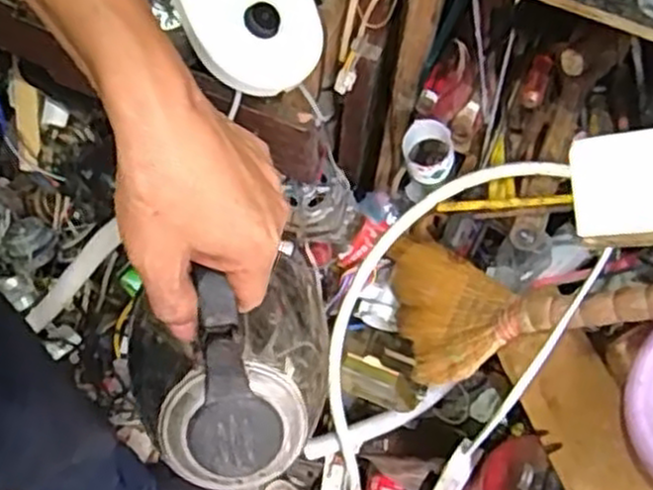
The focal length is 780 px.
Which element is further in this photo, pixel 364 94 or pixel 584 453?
pixel 364 94

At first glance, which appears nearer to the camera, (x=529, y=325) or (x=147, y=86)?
(x=147, y=86)

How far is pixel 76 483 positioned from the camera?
102.0 centimetres

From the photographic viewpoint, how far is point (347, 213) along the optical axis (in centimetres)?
117.9

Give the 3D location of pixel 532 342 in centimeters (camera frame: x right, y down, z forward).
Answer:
(26.2, 12.3, 99.9)

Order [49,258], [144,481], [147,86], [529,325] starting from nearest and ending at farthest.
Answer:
[147,86] < [529,325] < [144,481] < [49,258]

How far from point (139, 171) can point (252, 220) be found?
60 mm

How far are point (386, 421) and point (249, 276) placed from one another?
2.817ft

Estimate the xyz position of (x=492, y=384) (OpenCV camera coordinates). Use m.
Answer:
(0.245, 0.206, 1.167)

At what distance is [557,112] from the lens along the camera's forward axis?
1.049 meters

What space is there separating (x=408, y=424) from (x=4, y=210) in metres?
0.818

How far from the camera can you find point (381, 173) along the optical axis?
1.191m

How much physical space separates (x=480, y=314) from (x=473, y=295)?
3.0 centimetres

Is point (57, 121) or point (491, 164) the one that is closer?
point (491, 164)

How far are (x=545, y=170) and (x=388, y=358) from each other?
37.4 centimetres

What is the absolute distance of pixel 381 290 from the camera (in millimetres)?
1186

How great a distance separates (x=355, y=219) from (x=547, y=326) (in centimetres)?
34.4

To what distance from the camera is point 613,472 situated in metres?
0.889

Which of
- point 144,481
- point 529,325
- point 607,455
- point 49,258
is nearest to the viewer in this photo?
point 607,455

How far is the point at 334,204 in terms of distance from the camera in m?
1.131

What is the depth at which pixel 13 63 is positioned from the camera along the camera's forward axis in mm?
1239

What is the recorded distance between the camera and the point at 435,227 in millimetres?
1210

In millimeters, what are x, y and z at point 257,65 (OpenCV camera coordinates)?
(-73, -190, 816)
